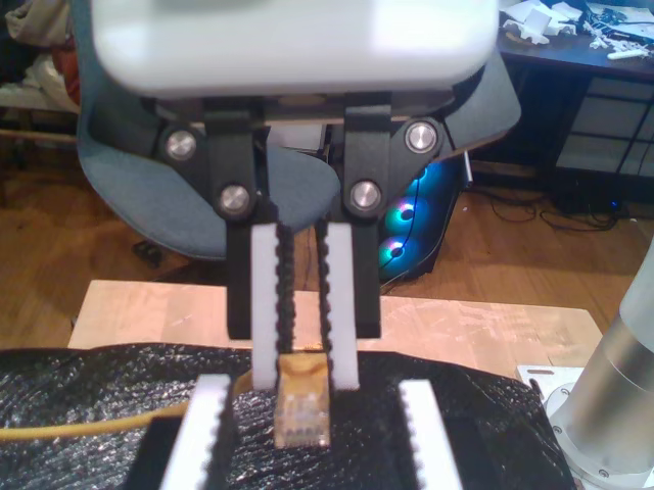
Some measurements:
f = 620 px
Depth-wise, which is further back, the point at (251, 59) or the point at (606, 141)? The point at (606, 141)
The point at (417, 364) is how far from the camera? 1.9ft
Let me check the distance from the point at (251, 59) to the point at (417, 364). 1.6ft
How far does the camera sit from the point at (172, 261)? 6.7ft
Is the point at (422, 235) less than 10ft out from the lens? Return a boolean. True
Estimate how far from the lens the point at (270, 29) is. 0.4ft
What is the depth value of the point at (591, 65)? 6.0ft
Checking: how far is the point at (591, 65) from the point at (606, 141)? 3.4ft
